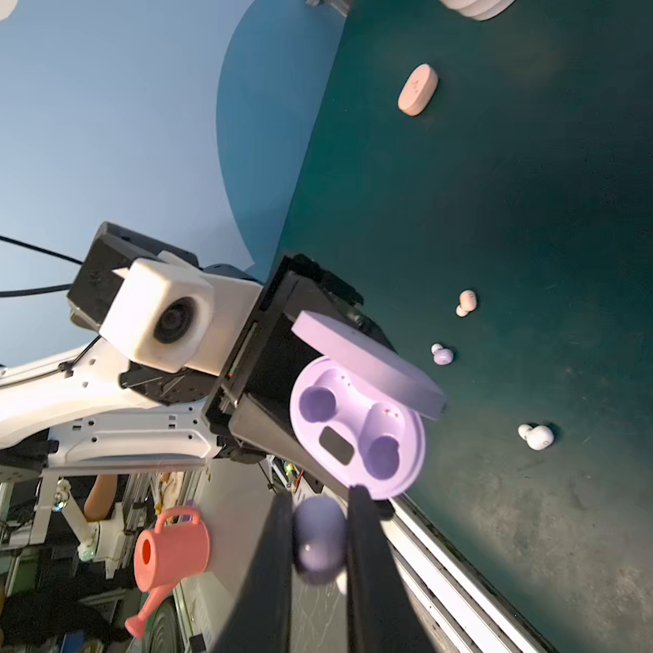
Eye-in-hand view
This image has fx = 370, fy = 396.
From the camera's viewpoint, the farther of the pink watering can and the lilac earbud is the pink watering can.
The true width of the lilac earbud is 0.01 meters.
